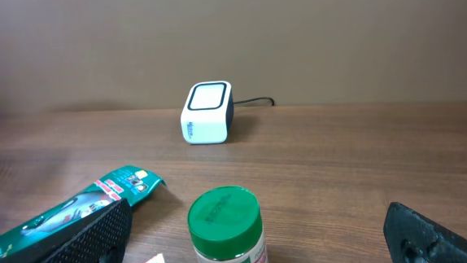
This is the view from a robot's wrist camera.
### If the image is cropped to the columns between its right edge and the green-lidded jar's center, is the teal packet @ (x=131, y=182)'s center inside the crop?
no

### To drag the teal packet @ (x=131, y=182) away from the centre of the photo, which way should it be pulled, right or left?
left

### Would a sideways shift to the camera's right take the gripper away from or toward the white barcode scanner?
away from

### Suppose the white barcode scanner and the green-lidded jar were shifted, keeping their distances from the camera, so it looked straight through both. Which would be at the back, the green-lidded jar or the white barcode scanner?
the white barcode scanner

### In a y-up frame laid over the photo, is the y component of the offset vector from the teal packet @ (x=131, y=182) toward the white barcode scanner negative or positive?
positive

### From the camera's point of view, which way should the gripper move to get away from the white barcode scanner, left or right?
right

